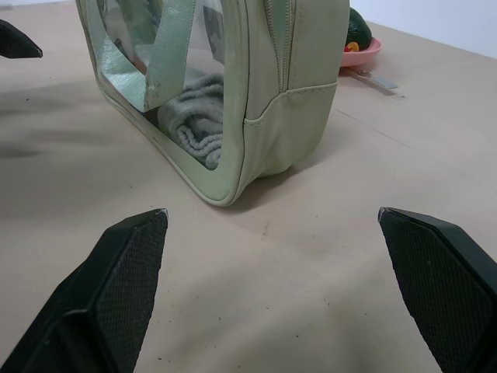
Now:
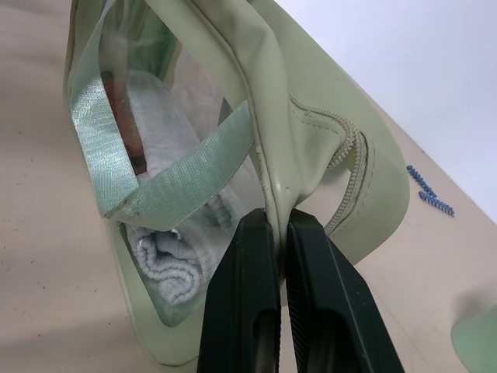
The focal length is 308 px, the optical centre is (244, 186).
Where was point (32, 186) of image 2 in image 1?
hidden
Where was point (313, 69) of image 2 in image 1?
out of view
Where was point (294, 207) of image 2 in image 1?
on the gripper
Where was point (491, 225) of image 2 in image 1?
out of view
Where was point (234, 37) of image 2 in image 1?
out of view
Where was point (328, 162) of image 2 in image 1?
moved
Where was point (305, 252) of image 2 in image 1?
on the gripper
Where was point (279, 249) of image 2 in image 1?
on the gripper
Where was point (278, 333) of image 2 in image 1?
on the gripper
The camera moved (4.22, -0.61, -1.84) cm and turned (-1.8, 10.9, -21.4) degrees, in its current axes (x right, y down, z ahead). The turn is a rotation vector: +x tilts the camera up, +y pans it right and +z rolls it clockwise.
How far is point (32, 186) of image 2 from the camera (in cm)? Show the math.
In image 1: hidden, so can't triangulate
Estimated depth ≈ 19.7 cm
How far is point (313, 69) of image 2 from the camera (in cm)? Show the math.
In image 1: out of view, so can't triangulate
Estimated depth ≈ 12.3 cm
